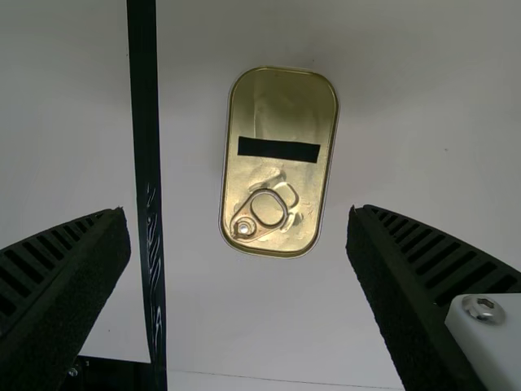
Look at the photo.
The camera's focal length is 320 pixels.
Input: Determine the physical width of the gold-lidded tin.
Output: approximately 5.6 cm
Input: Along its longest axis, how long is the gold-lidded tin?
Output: approximately 10.0 cm
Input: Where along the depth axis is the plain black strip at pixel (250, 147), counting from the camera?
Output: approximately 17.1 cm
